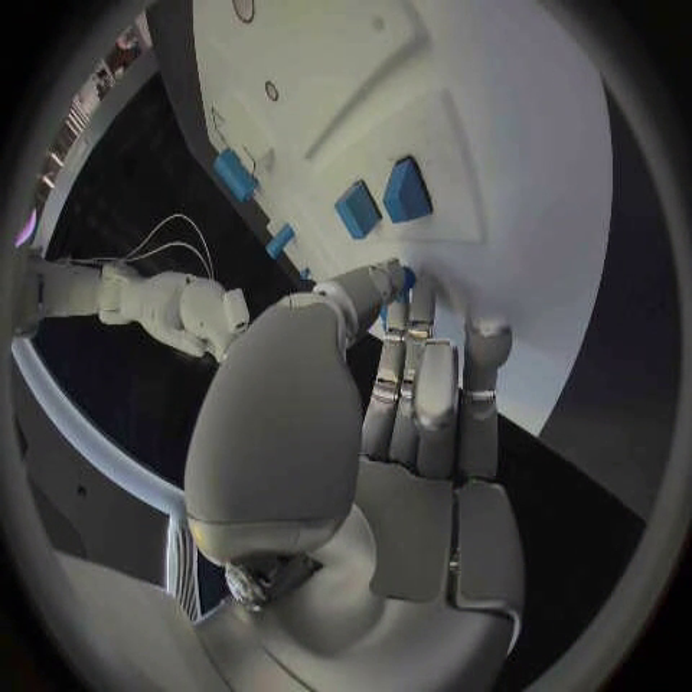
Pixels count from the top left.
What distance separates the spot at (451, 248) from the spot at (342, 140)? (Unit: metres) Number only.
0.073
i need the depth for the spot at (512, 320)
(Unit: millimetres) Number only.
86
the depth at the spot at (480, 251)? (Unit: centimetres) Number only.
7.4
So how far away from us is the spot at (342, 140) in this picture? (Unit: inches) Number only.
3.2
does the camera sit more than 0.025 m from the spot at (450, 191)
yep
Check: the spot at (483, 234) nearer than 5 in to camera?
yep
